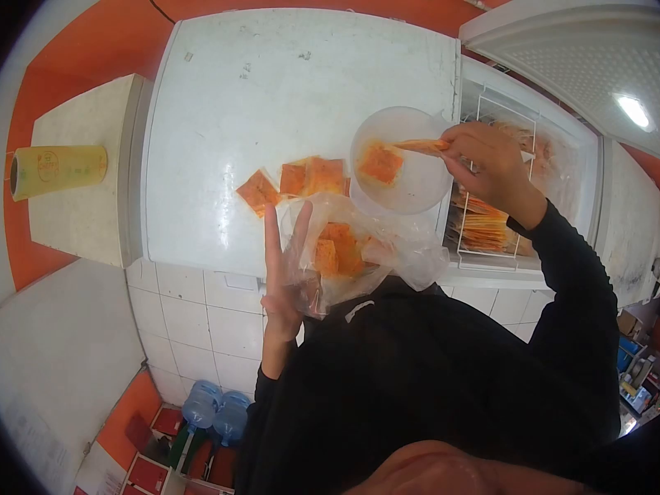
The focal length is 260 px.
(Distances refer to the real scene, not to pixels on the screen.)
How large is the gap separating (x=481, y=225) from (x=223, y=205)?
715mm

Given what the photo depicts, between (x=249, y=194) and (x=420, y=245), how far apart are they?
0.341 m

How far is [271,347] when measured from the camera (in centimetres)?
30.1

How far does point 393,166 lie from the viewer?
0.469 meters

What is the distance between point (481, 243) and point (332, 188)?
1.680 feet

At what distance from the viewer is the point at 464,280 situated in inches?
25.93

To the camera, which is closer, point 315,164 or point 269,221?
point 269,221

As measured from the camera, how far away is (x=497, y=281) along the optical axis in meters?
0.668

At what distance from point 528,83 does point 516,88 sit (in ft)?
0.168

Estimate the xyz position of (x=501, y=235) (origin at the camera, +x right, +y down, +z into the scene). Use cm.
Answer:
(56.0, -3.8, 69.9)

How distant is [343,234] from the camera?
500 mm

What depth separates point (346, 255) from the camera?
502mm

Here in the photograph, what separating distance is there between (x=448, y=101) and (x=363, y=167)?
25.2cm

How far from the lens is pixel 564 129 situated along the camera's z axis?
53.6cm

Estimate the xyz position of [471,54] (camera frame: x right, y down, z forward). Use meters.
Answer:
(0.370, -0.530, 0.459)

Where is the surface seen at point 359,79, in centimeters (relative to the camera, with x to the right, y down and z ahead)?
(5.3, -34.3, 43.5)

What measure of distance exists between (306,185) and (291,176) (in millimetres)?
34

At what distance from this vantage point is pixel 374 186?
1.579ft

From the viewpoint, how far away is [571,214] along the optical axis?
65.6 cm

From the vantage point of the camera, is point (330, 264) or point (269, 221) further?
point (330, 264)
